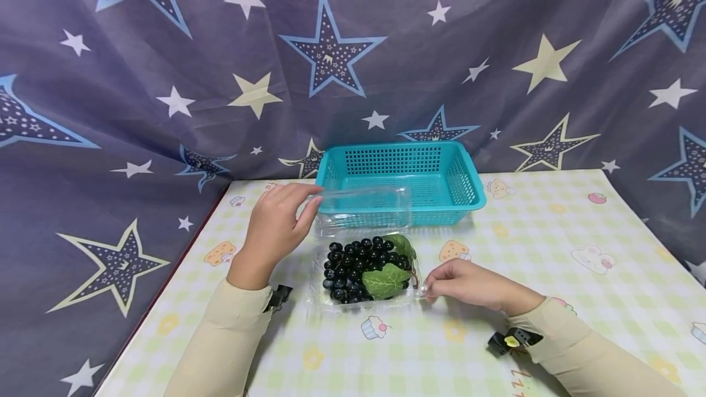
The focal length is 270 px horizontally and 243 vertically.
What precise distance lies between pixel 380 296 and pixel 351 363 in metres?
0.12

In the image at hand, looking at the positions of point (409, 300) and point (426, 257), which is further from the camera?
point (426, 257)

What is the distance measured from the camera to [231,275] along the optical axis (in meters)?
0.37

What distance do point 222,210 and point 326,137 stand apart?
0.36 metres

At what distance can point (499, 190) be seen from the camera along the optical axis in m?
0.69

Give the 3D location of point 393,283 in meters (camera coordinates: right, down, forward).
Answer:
(0.053, 0.158, 0.452)

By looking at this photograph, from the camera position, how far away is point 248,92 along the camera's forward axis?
55.3 cm

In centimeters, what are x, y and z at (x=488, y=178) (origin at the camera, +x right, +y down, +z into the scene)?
(34.4, -6.1, 73.0)

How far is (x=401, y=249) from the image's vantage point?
541mm

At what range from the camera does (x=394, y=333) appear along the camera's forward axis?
0.45 meters

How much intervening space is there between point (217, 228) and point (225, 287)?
373 millimetres

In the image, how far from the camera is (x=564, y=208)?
624mm

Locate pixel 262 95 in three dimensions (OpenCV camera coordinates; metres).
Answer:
(-0.212, -0.244, 0.570)

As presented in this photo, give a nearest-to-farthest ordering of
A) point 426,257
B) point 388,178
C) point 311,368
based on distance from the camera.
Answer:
point 311,368, point 426,257, point 388,178

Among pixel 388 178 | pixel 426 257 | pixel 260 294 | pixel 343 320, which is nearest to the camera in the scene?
pixel 260 294

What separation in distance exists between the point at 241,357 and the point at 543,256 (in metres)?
0.57

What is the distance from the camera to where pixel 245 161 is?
72.9cm

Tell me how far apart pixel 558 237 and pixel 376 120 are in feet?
1.60

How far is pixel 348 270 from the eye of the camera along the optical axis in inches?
19.65

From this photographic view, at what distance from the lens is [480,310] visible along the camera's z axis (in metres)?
0.47

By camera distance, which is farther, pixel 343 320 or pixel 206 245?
pixel 206 245

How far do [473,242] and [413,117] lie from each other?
344mm

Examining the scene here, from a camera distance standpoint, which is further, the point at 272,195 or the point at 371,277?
the point at 371,277
